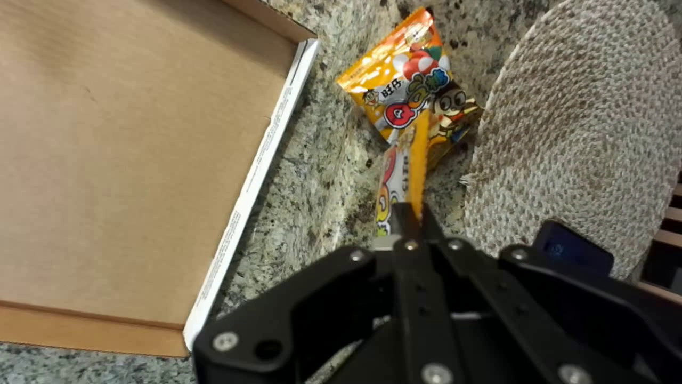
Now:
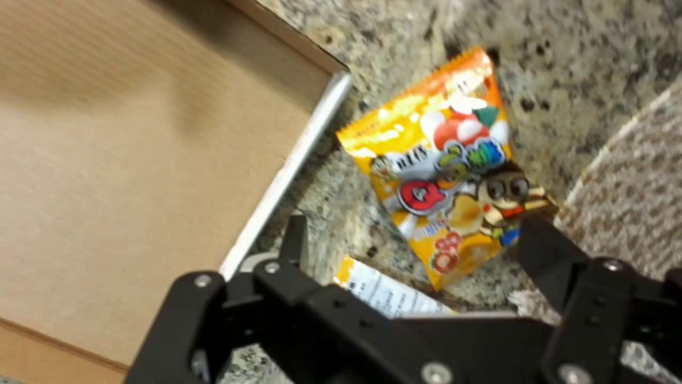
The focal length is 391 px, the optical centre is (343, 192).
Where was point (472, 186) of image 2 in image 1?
[430, 103]
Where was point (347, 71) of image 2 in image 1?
[315, 38]
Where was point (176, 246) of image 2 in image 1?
[190, 207]
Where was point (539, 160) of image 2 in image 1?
[465, 81]
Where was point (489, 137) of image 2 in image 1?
[438, 67]
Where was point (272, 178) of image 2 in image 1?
[261, 135]
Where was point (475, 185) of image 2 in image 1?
[432, 102]
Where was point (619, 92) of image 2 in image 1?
[506, 29]
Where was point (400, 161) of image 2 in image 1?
[384, 91]
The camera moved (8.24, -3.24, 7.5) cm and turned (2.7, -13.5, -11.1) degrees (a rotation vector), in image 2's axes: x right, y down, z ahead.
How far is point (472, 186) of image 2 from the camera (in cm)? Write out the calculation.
In image 1: (430, 103)
Lens distortion: small
With the camera's turn undone = (430, 103) rotated by (-2.7, 13.5, 11.1) degrees = (548, 144)
Disparity in x = 548 - 472 = 76 px
Pixels from centre = 548 - 343 = 205 px
Depth = (focal length * move right - pixels from centre * move ahead) / disparity = (391 * 8.24 - 205 * 7.5) / 76 = (3221.84 - 1537.5) / 76 = 1684.34 / 76 = 22.2 cm
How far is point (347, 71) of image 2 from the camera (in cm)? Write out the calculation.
In image 1: (315, 38)
Lens distortion: small
With the camera's turn undone = (315, 38) rotated by (-2.7, 13.5, 11.1) degrees = (436, 63)
Disparity in x = 436 - 347 = 89 px
Pixels from centre = 436 - 343 = 93 px
Depth = (focal length * move right - pixels from centre * move ahead) / disparity = (391 * 8.24 - 93 * 7.5) / 89 = (3221.84 - 697.5) / 89 = 2524.34 / 89 = 28.4 cm
